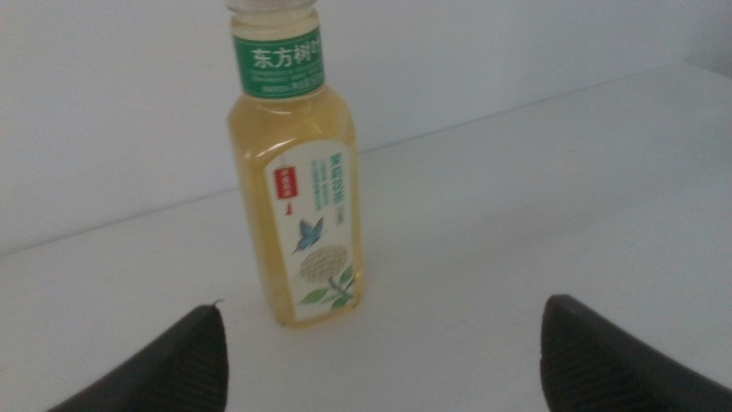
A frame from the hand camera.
Could you figure out which of the spot at pixel (x=286, y=324) and the spot at pixel (x=235, y=73) is farther away? -> My answer is the spot at pixel (x=235, y=73).
Could you figure out which of the spot at pixel (x=307, y=142) and the spot at pixel (x=351, y=314) is farther away? -> My answer is the spot at pixel (x=351, y=314).
Could you figure out which of the spot at pixel (x=613, y=159) and the spot at pixel (x=477, y=311) is farther away? -> My answer is the spot at pixel (x=613, y=159).
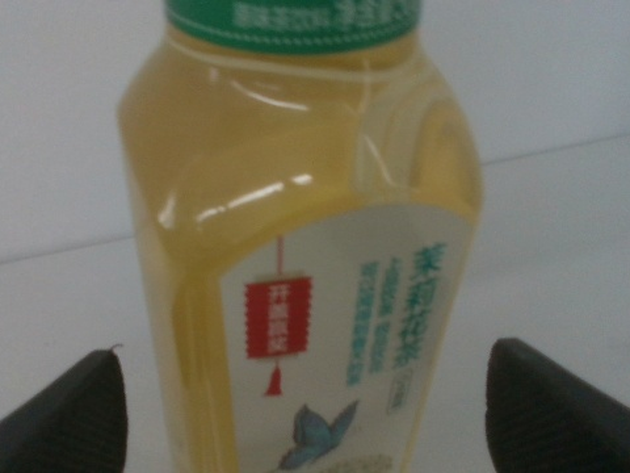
Could you figure out which of the spot at pixel (x=67, y=49) and the spot at pixel (x=559, y=163) is farther away? -> My answer is the spot at pixel (x=559, y=163).
Could you figure out which of the spot at pixel (x=163, y=414) and the spot at pixel (x=344, y=51) is farther away? -> My answer is the spot at pixel (x=344, y=51).
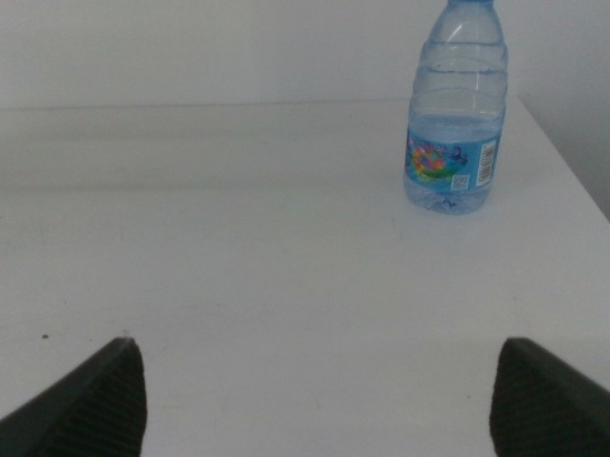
Could you figure out which of the spot at pixel (x=484, y=418) and the spot at pixel (x=286, y=240) is farther away? -> My answer is the spot at pixel (x=286, y=240).
Could you figure out which of the spot at pixel (x=85, y=276) and the spot at pixel (x=455, y=385) is farther away? -> My answer is the spot at pixel (x=85, y=276).
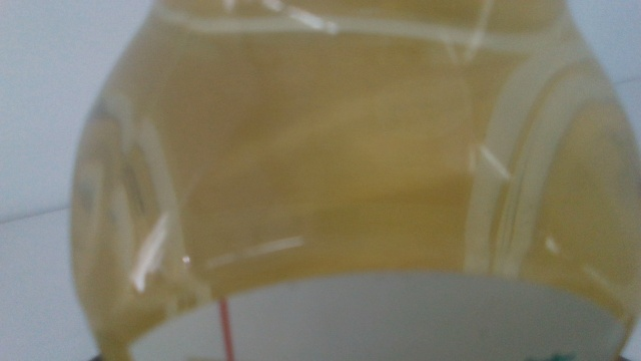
Could you figure out which of the spot at pixel (x=596, y=19) and the spot at pixel (x=48, y=234) is farther away? -> My answer is the spot at pixel (x=596, y=19).
Could you figure out which of the spot at pixel (x=622, y=246) and the spot at pixel (x=326, y=315) is farther away? -> My answer is the spot at pixel (x=622, y=246).
